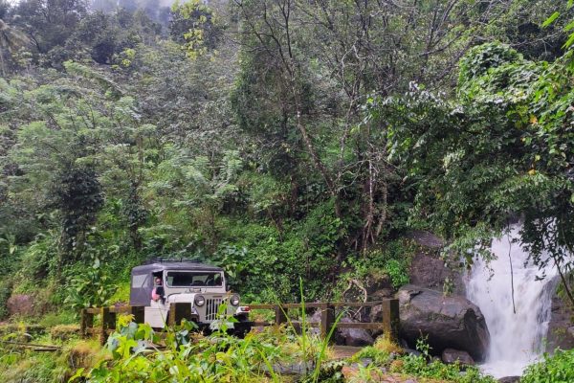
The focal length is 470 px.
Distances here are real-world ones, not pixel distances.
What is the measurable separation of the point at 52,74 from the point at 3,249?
12868 millimetres

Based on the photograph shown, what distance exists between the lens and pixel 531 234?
745 cm

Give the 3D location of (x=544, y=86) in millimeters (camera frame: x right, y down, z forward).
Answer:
(2978, -1210, 5457)

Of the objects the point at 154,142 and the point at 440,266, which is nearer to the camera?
the point at 440,266

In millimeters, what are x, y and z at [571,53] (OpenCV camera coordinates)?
(2234, -1085, 3709)

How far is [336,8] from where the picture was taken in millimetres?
14062

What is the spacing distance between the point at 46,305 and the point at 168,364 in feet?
44.0

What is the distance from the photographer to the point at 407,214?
604 inches

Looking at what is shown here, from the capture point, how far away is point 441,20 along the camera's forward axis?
13.6 meters

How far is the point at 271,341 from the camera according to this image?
4848 mm

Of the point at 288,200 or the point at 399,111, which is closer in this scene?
the point at 399,111

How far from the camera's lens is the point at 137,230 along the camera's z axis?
1575 cm

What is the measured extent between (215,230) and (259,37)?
20.4 feet

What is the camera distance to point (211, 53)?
27.5m

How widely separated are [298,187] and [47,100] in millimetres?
12451

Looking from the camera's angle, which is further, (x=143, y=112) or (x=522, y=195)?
(x=143, y=112)

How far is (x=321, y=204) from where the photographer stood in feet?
51.6

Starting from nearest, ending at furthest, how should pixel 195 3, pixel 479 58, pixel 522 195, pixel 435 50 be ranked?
pixel 522 195, pixel 479 58, pixel 435 50, pixel 195 3

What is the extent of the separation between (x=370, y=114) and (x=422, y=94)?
2.95 feet

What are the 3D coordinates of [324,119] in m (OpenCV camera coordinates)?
(1.21, -2.31, 15.12)

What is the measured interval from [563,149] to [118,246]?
1321 centimetres

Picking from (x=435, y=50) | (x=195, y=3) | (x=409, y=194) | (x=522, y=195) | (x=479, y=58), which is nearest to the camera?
(x=522, y=195)

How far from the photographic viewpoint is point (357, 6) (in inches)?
544
